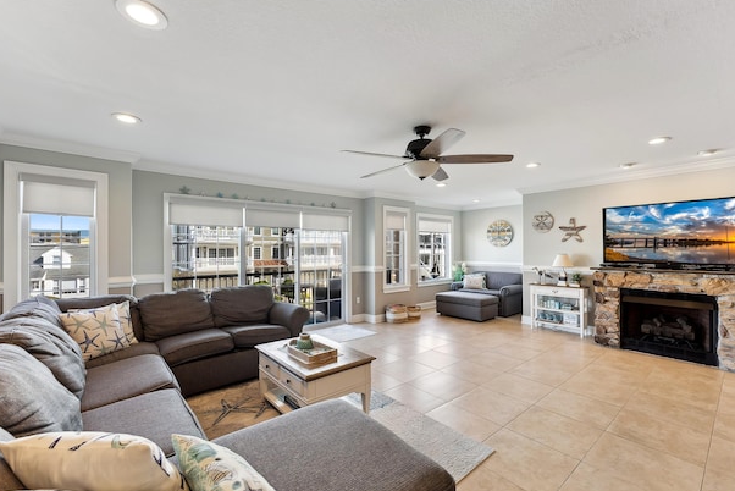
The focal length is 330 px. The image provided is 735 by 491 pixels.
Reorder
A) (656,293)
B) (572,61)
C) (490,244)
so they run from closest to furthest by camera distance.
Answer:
(572,61), (656,293), (490,244)

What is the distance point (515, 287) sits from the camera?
6638 millimetres

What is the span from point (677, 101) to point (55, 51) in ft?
13.4

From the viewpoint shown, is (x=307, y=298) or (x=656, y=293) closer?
(x=656, y=293)

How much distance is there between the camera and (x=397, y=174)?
474cm

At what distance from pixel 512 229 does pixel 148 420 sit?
7142 mm

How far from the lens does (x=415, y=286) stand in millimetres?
7017

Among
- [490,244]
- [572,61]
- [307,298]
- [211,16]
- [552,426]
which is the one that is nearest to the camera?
[211,16]

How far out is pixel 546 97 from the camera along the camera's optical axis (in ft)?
7.68

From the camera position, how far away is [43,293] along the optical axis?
11.6 ft

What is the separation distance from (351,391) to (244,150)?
9.04 feet

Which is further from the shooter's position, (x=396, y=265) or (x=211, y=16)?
(x=396, y=265)

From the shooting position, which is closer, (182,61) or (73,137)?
(182,61)

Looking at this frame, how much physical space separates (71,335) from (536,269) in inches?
239

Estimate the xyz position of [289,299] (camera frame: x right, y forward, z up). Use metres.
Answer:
(-1.30, 5.60, -0.91)

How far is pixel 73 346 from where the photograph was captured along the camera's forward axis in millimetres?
2357

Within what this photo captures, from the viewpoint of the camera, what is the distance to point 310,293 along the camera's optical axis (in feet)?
19.2

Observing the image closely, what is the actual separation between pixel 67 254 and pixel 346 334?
362 cm

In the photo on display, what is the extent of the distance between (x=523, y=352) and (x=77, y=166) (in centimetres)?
564

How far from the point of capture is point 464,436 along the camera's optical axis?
240 centimetres

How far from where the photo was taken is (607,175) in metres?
4.73

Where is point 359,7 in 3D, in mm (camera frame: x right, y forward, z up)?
(-34, 1509, 1094)

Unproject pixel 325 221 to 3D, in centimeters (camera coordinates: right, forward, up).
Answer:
(-74, 586, 42)
